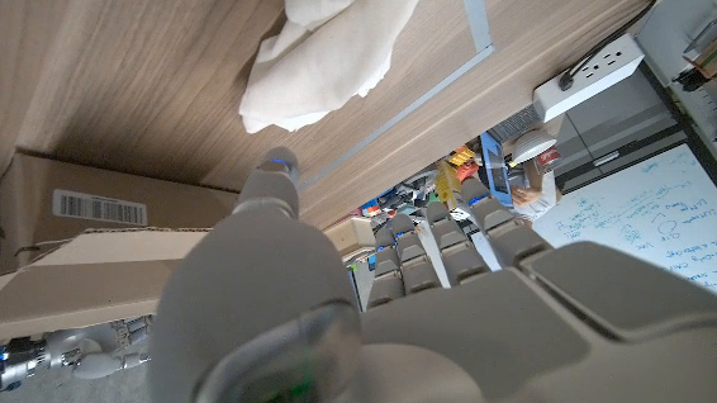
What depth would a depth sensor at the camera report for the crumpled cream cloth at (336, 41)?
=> roughly 21.4 cm
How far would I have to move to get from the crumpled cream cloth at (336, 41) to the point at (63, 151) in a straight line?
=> roughly 28.0 cm
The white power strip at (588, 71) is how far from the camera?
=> roughly 49.9 cm
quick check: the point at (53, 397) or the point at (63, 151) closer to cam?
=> the point at (63, 151)
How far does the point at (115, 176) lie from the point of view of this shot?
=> roughly 29.8 cm
